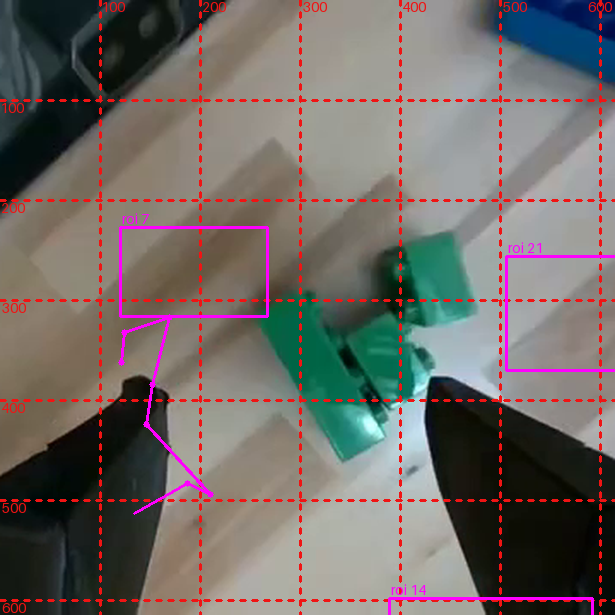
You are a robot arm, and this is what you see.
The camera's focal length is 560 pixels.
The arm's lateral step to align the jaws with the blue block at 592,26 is 12.0 cm to the right.
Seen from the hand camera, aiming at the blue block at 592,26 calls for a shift up.
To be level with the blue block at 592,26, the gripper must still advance 13.3 cm.
